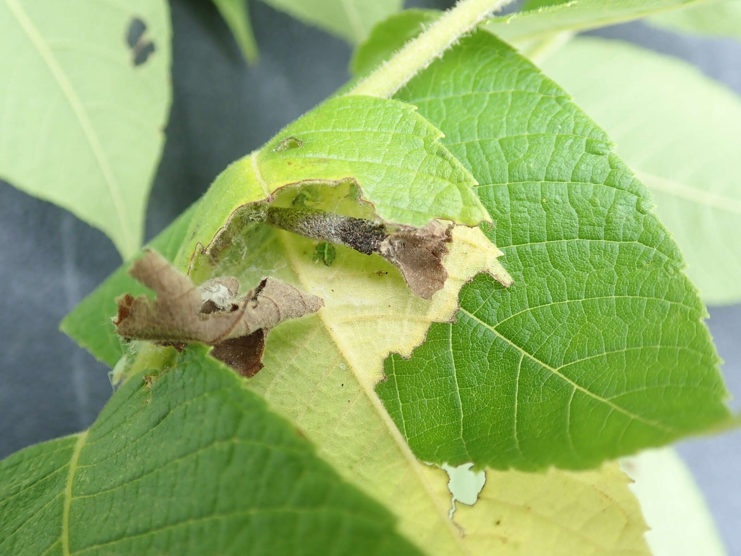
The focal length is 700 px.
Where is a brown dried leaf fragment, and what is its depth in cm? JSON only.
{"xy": [208, 313], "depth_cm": 8.1}
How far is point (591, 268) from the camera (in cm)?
8.7
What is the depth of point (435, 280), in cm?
8.5
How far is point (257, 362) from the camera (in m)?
0.08
